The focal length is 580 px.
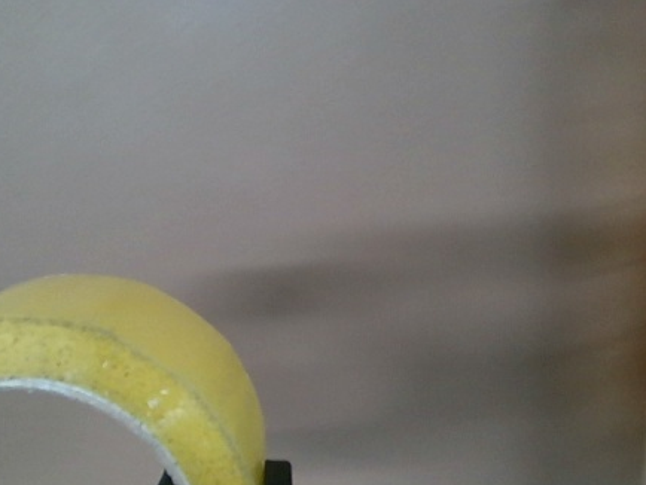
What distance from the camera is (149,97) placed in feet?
0.976

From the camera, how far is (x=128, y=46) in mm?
293

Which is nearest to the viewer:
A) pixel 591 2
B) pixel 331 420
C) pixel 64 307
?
pixel 64 307

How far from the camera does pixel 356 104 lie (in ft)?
0.973

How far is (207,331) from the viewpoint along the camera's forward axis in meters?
0.159

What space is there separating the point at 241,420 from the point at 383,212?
18.3cm

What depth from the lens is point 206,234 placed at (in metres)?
0.310

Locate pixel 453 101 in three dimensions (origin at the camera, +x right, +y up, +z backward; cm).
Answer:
(6.3, 6.8, -29.4)

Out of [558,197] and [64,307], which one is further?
[558,197]

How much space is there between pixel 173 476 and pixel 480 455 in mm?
249

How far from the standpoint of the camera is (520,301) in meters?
0.311

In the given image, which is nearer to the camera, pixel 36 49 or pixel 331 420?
pixel 36 49

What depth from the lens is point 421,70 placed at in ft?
0.959

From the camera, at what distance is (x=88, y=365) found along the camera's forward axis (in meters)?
0.118

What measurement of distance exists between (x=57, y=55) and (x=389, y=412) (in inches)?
10.41

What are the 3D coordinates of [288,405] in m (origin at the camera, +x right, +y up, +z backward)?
(-0.020, -0.095, -0.329)

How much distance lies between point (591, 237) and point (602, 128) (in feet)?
0.173

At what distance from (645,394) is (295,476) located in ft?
0.650

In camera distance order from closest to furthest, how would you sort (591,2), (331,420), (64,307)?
(64,307) → (591,2) → (331,420)

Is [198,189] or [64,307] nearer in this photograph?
[64,307]

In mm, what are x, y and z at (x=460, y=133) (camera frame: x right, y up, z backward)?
(67, 54, -297)

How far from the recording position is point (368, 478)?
337 millimetres

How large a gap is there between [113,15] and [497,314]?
0.826 feet
